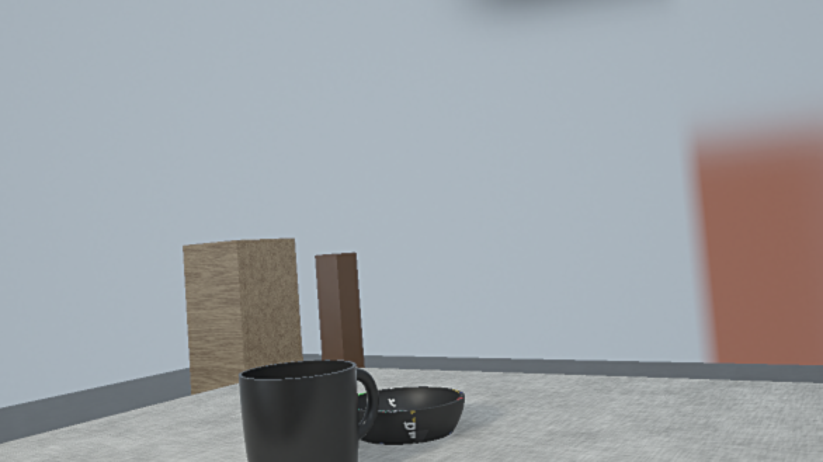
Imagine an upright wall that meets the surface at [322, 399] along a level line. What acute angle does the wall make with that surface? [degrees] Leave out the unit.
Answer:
1
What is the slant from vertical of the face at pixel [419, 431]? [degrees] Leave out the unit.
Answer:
27
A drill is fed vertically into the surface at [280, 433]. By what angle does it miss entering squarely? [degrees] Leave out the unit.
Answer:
87
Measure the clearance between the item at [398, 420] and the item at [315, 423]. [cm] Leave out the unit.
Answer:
0.9
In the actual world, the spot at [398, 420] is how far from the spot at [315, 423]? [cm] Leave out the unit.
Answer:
12.2
